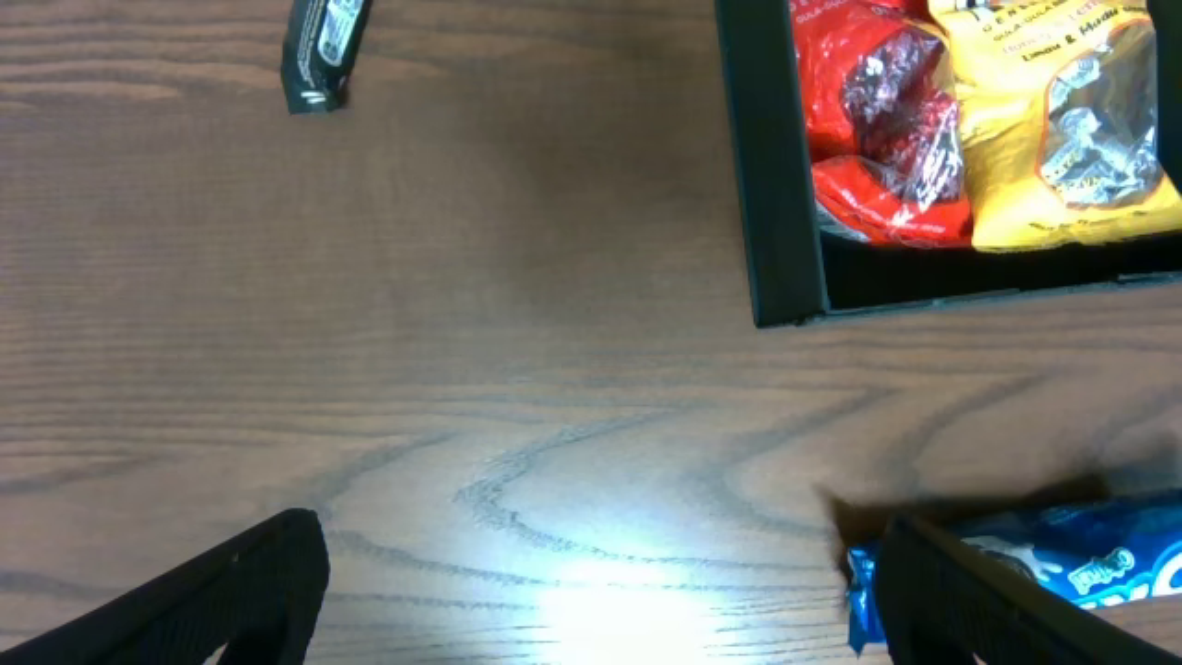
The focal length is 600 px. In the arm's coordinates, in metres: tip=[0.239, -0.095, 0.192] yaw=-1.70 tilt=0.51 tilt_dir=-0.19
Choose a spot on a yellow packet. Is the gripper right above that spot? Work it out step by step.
Yellow packet: pixel (1068, 183)
Where the gripper would land: (578, 425)
Offset right in the picture ≈ 0.194 m
Offset up in the picture ≈ 0.105 m
Picture right, in the arm's axes = (cos(yaw), sin(yaw)) = (cos(-1.70), sin(-1.70)) = (-0.129, -0.992)
Picture up, in the arm's axes = (-sin(yaw), cos(yaw)) = (0.992, -0.129)
Move = offset right · picture right + offset up · picture up = 0.194 · (-0.129, -0.992) + 0.105 · (0.992, -0.129) = (0.079, -0.206) m
Goal = tip + move = (0.239, -0.095) + (0.079, -0.206) = (0.318, -0.301) m
Length of the move = √(0.079² + (-0.206)²) = 0.221 m
Lined up (within 0.02 m)? 0.221 ≥ 0.02, so no
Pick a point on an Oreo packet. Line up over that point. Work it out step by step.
Oreo packet: pixel (1094, 551)
Where the gripper would land: (578, 425)
Offset right in the picture ≈ 0.226 m
Offset up in the picture ≈ -0.049 m
Picture right, in the arm's axes = (cos(yaw), sin(yaw)) = (cos(-1.70), sin(-1.70)) = (-0.129, -0.992)
Picture up, in the arm's axes = (-sin(yaw), cos(yaw)) = (0.992, -0.129)
Move = offset right · picture right + offset up · picture up = 0.226 · (-0.129, -0.992) + (-0.049) · (0.992, -0.129) = (-0.078, -0.218) m
Goal = tip + move = (0.239, -0.095) + (-0.078, -0.218) = (0.161, -0.313) m
Length of the move = √((-0.078)² + (-0.218)²) = 0.232 m
Lined up before moving (within 0.02 m)? 0.232 ≥ 0.02, so no
